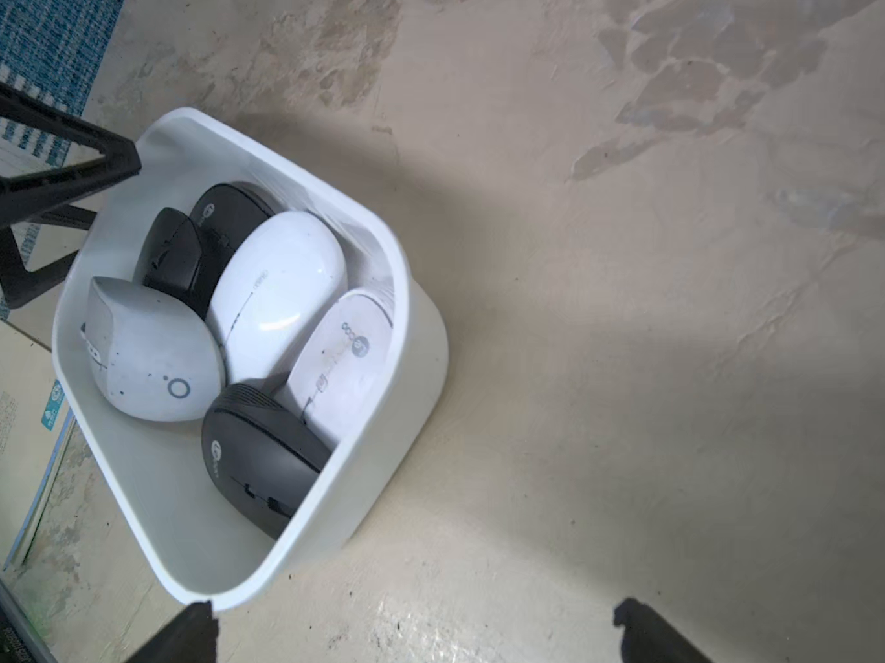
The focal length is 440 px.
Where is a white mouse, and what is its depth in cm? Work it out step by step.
Position in the image: (158, 370)
Endpoints: (84, 338), (223, 369)
Span in pixels = √((223 − 84)² + (369 − 338)²) = 142 px
True span ≈ 7.6 cm
Depth = focal length × true span ÷ span in pixels = 440 × 7.6 ÷ 142 = 23.5 cm
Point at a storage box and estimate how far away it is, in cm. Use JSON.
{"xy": [193, 163], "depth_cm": 26.7}
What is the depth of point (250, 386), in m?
0.21
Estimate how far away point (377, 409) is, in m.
0.15
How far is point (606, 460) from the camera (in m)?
0.17
